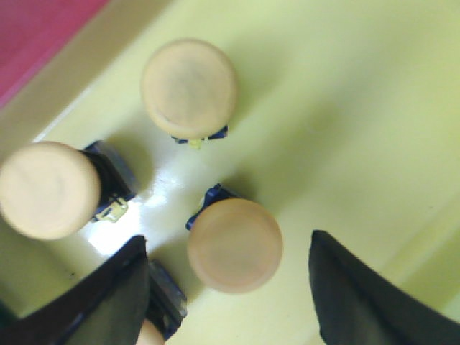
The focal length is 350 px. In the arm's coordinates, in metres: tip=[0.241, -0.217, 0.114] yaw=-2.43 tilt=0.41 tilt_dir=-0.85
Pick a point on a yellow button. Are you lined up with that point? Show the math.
Yellow button: at (50, 183)
Spot straight below the gripper: (236, 245)
Gap right in the image ≈ -0.071 m
Gap up in the image ≈ 0.027 m
Image right, in the arm's axes = (cos(yaw), sin(yaw)) = (cos(-2.43), sin(-2.43)) = (-0.757, -0.653)
Image up, in the arm's axes = (-sin(yaw), cos(yaw)) = (0.653, -0.757)
Move = gap right * image right + gap up * image up = -0.071 * (-0.757, -0.653) + 0.027 * (0.653, -0.757) = (0.071, 0.026) m
New position = tip + move = (0.241, -0.217) + (0.071, 0.026) = (0.312, -0.191) m
Length of the move = sqrt(0.071^2 + 0.026^2) = 0.076 m
Lined up (within 0.02 m)? 0.076 >= 0.02, so no
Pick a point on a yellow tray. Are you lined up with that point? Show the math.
Yellow tray: at (342, 141)
Spot straight below the gripper: (236, 245)
Gap right in the image ≈ 0.066 m
Gap up in the image ≈ 0.049 m
Image right, in the arm's axes = (cos(yaw), sin(yaw)) = (cos(-2.43), sin(-2.43)) = (-0.757, -0.653)
Image up, in the arm's axes = (-sin(yaw), cos(yaw)) = (0.653, -0.757)
Move = gap right * image right + gap up * image up = 0.066 * (-0.757, -0.653) + 0.049 * (0.653, -0.757) = (-0.018, -0.080) m
New position = tip + move = (0.241, -0.217) + (-0.018, -0.080) = (0.223, -0.297) m
Length of the move = sqrt((-0.018)^2 + (-0.080)^2) = 0.082 m
Lined up (within 0.02 m)? 0.082 >= 0.02, so no
